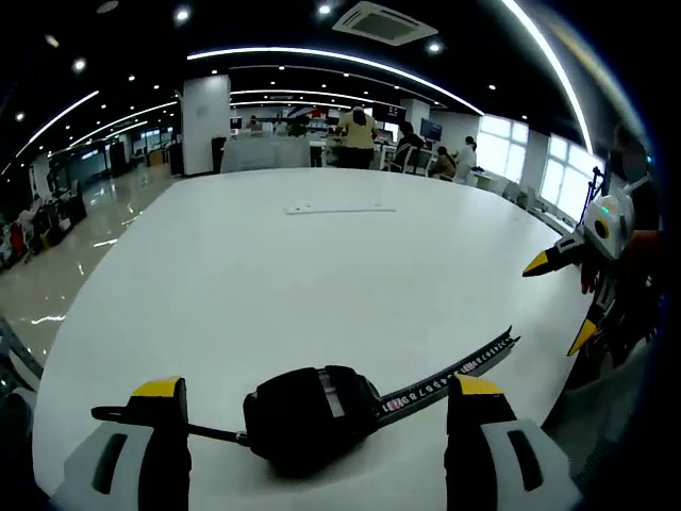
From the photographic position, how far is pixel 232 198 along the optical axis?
57.4 cm

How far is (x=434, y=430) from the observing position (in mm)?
144

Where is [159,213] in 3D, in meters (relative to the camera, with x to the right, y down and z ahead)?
(-0.485, -0.158, 0.498)

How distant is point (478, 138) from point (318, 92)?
14.966 ft

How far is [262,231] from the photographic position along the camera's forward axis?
414 mm

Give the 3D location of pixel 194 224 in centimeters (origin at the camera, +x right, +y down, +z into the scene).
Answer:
(-30.4, -10.1, 43.9)

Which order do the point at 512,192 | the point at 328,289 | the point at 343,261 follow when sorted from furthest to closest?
1. the point at 512,192
2. the point at 343,261
3. the point at 328,289

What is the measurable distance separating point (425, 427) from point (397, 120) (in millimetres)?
7115

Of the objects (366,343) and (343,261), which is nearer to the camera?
(366,343)

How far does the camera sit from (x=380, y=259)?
358 mm

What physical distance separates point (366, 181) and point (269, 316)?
2.226 ft

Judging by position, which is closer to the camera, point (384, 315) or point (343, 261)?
point (384, 315)

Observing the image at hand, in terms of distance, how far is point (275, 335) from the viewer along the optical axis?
0.228 meters

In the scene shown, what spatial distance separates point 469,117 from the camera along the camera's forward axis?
13.960ft

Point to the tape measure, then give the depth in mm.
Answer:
(310, 421), 96 mm

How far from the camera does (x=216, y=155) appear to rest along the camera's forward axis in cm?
389.3

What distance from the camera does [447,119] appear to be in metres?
4.934

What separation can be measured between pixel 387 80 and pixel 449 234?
5805 millimetres
